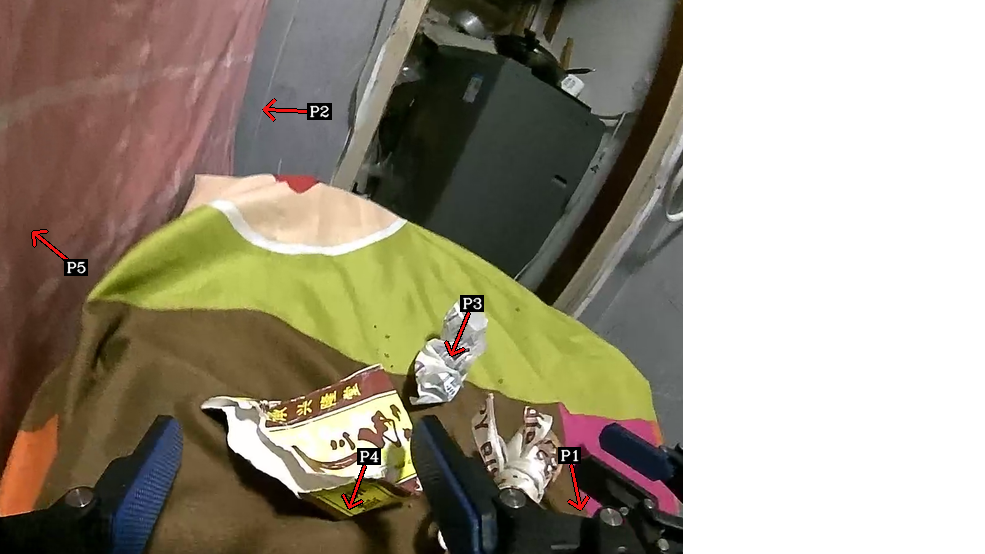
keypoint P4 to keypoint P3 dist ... 12.5cm
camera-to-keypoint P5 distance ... 11.9cm
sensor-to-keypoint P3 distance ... 20.5cm
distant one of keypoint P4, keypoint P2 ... keypoint P2
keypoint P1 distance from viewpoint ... 15.8cm
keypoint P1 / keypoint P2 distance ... 66.3cm
